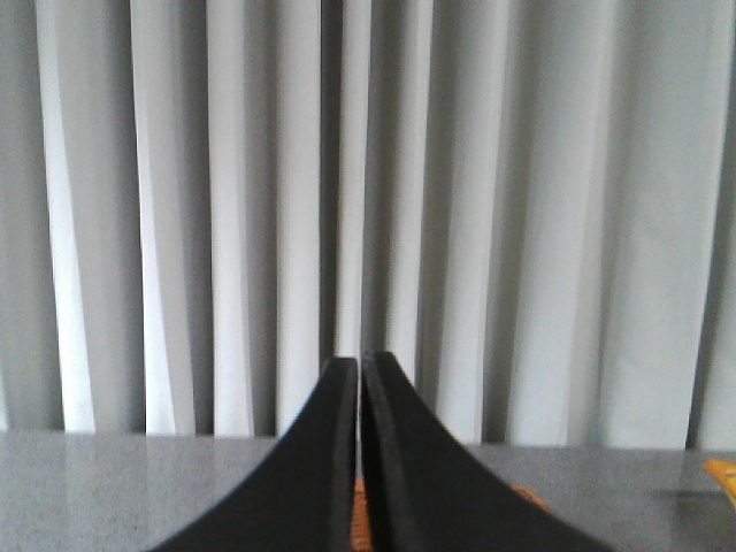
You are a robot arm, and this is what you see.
- Depth reading at the surface at (311, 112), in cm? Answer in a sentence.
- Along the camera's viewing axis, the surface at (311, 112) is 73.1 cm out.
- Which object lies further away from the lens, the surface at (216, 183) or the surface at (175, 515)? Answer in a sentence.
- Between the surface at (175, 515) and the surface at (216, 183), the one that lies farther from the camera is the surface at (216, 183).
- Who's closer to the camera, the surface at (231, 464) or the surface at (270, 499)? Answer in a sentence.
- Between the surface at (231, 464) and the surface at (270, 499), the one closer to the camera is the surface at (270, 499).
- In this picture, how far from the camera is the surface at (680, 416), in cm? Answer in a sentence.
- The surface at (680, 416) lies at roughly 79.8 cm from the camera.
- camera to the surface at (467, 437) distance pls
Use cm. Answer in a sentence.
- The camera depth at the surface at (467, 437) is 81.7 cm.
